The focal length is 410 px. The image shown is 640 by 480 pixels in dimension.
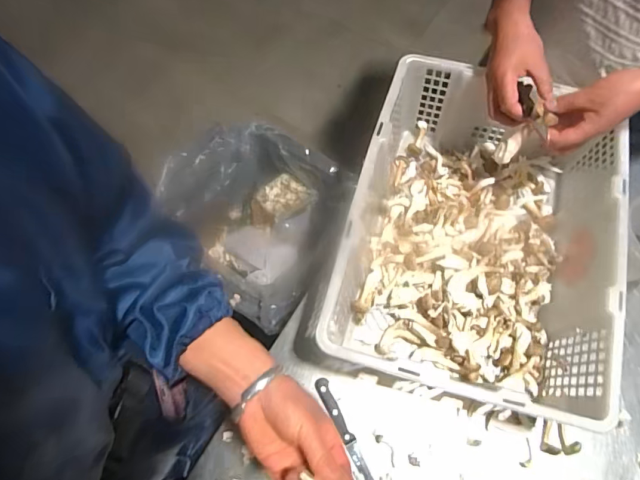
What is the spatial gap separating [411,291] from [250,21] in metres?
2.043

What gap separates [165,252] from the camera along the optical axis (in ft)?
1.329

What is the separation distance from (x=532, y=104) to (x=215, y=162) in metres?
0.773

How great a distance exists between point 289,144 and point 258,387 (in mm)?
787

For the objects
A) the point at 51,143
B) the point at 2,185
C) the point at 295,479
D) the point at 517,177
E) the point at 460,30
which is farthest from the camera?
the point at 460,30

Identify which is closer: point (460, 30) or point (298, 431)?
point (298, 431)

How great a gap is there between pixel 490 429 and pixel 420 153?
475mm

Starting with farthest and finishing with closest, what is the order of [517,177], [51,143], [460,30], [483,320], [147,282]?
[460,30], [517,177], [483,320], [147,282], [51,143]

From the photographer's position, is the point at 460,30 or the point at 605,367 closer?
the point at 605,367

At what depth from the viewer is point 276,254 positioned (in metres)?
1.112

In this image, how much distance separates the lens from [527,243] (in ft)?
2.145

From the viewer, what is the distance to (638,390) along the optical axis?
60.2 centimetres

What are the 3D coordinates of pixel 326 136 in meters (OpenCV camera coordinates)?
(0.033, -0.441, 1.768)

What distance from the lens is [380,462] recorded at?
57.7 centimetres

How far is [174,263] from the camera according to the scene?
0.401 metres

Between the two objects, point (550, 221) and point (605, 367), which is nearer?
point (605, 367)

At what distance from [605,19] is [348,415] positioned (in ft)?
2.270

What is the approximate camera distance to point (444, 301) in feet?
1.990

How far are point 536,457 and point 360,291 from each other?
0.348 m

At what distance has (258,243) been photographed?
3.746ft

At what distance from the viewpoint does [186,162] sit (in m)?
1.066

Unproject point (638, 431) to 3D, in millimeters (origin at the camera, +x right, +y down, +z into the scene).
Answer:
(474, 285, 575)

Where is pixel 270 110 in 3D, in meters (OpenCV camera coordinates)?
(-0.213, -0.572, 1.860)
